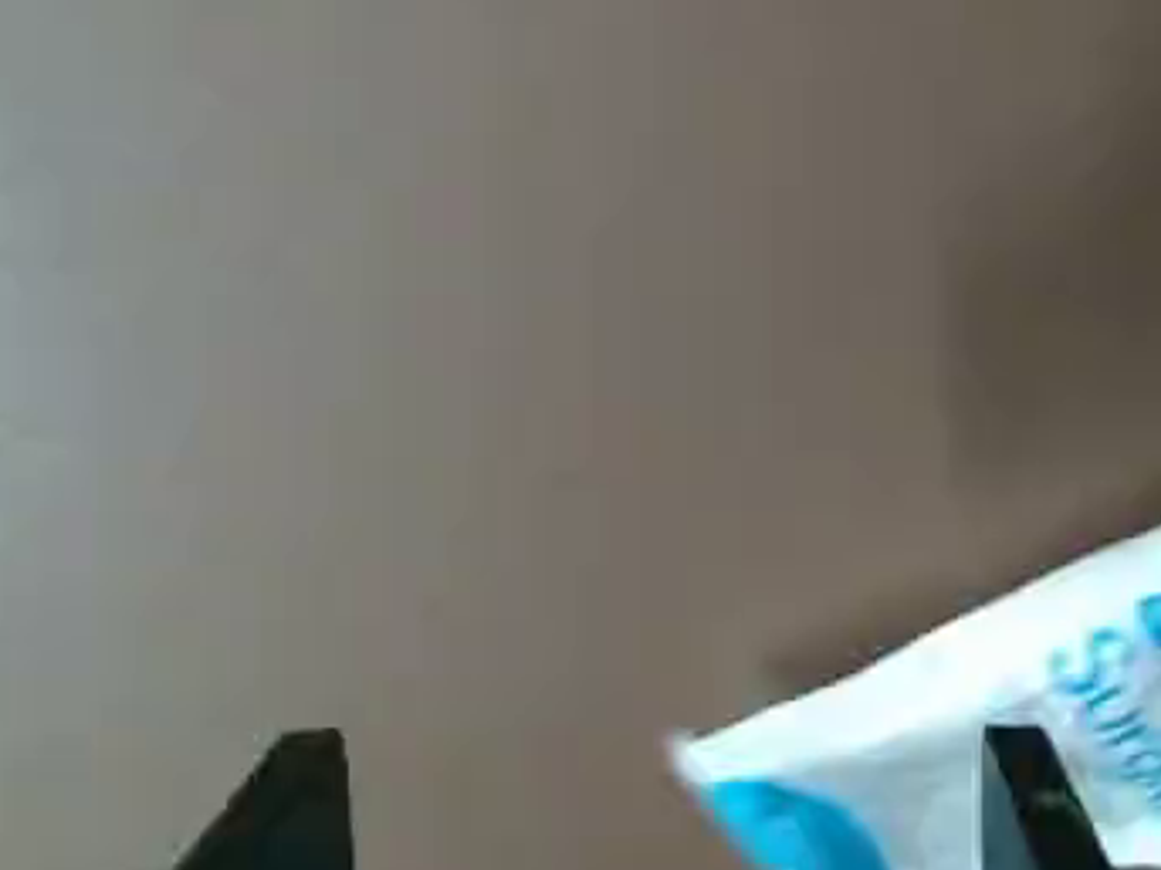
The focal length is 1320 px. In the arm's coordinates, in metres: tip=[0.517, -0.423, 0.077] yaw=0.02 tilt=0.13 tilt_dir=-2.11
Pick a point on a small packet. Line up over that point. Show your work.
Small packet: pixel (1098, 756)
Spot straight below the gripper: (725, 528)
Gap right in the image: about 0.059 m
Gap up in the image: about -0.029 m
Image right, in the arm's axes = (cos(yaw), sin(yaw)) = (cos(0.02), sin(0.02)) = (1.000, 0.020)
Image up, in the arm's axes = (-sin(yaw), cos(yaw)) = (-0.020, 1.000)
Move = gap right * image right + gap up * image up = 0.059 * (1.000, 0.020) + (-0.029) * (-0.020, 1.000) = (0.060, -0.028) m
New position = tip + move = (0.517, -0.423) + (0.060, -0.028) = (0.577, -0.451) m
Distance to move = sqrt(0.060^2 + (-0.028)^2) = 0.066 m
Lined up to begin with (within 0.02 m)? 0.066 >= 0.02, so no
